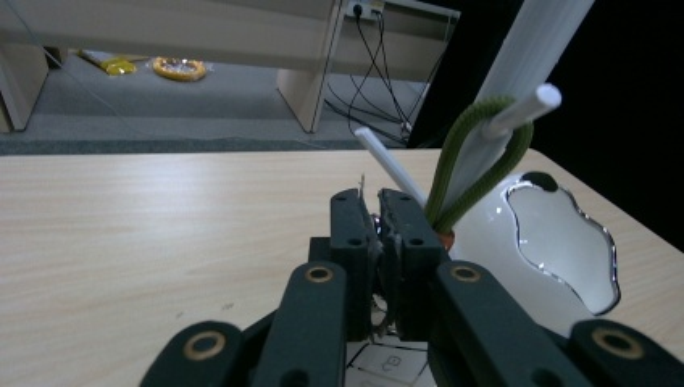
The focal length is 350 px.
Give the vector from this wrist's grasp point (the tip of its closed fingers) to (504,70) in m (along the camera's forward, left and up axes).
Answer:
(0.015, -0.050, 0.053)

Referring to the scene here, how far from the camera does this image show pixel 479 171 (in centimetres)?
15.0

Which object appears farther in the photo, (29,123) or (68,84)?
(68,84)

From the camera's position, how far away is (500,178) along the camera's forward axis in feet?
0.465

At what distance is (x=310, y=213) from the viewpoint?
1.193 ft

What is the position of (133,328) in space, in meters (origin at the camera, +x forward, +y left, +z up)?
(0.227, 0.136, -0.088)

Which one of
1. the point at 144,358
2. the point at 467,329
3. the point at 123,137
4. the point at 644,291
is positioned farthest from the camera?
the point at 123,137

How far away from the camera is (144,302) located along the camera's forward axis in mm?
242

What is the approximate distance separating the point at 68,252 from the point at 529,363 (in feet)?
1.015

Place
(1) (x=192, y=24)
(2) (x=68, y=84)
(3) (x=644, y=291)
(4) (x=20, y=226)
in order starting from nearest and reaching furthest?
(4) (x=20, y=226) < (3) (x=644, y=291) < (1) (x=192, y=24) < (2) (x=68, y=84)

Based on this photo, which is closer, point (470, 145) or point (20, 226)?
point (470, 145)

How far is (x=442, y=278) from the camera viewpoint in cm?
7.1

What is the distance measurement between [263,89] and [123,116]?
0.852 metres

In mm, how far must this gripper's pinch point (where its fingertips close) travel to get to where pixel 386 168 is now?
64

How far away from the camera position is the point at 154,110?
165.3cm

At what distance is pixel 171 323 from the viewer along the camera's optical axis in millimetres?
236

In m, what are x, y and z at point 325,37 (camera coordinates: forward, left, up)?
(1.596, 0.078, 0.713)

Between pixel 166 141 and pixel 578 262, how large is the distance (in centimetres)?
155.2

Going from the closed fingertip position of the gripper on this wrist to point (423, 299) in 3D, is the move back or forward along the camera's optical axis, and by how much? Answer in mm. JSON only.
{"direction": "back", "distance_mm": 33}

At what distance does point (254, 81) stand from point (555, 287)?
7.384 ft

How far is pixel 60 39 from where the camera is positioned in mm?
1195

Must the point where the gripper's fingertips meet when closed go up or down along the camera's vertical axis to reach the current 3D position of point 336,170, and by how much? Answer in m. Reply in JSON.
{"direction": "up", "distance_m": 0.038}

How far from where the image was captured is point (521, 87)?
0.419ft

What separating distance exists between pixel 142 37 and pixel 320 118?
98.4 centimetres

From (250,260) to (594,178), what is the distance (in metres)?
1.167

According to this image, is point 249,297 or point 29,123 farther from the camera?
point 29,123

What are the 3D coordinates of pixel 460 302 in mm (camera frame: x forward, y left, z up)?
(63, -21, -20)
